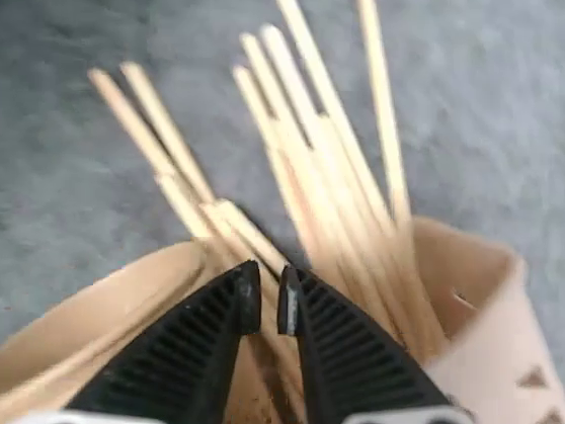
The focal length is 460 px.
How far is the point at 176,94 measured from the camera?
163 mm

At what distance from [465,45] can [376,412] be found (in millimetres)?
155

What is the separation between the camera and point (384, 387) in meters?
0.087

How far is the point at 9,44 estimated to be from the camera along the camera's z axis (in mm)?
151

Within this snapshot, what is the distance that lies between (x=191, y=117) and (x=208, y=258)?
51 mm

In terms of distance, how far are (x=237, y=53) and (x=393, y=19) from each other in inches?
2.44

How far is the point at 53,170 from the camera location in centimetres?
15.8

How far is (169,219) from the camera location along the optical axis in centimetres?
16.8

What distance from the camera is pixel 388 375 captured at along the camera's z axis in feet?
0.295

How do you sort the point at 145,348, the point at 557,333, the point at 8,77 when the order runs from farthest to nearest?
1. the point at 557,333
2. the point at 8,77
3. the point at 145,348

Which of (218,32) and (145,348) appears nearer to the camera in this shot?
(145,348)

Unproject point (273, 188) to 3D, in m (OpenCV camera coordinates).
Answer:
(-0.003, -0.009, 0.174)

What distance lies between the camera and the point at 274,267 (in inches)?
6.71

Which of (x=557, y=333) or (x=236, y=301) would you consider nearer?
(x=236, y=301)

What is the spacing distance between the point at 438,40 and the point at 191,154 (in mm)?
107

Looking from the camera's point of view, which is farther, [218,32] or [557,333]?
[557,333]

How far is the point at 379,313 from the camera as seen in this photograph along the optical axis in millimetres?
172

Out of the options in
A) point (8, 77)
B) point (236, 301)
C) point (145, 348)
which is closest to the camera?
point (145, 348)

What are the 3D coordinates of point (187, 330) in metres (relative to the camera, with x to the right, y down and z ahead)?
(-0.021, 0.026, 0.103)

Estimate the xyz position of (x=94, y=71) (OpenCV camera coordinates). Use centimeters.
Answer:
(-6.3, -4.8, 15.7)

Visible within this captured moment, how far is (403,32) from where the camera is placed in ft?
0.576

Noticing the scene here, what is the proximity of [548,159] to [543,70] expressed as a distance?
3.8 cm
